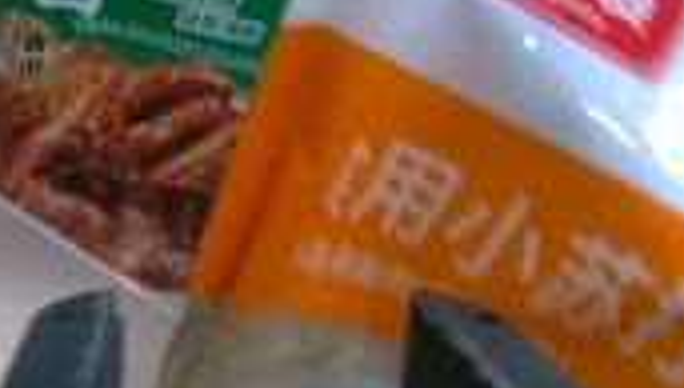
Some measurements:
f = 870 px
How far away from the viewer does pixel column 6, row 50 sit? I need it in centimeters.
27.2 cm.
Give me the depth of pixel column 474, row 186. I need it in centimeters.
13.7 cm.
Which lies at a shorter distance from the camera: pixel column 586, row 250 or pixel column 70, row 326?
Pixel column 70, row 326.
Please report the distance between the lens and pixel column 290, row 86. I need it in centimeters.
13.6 cm.
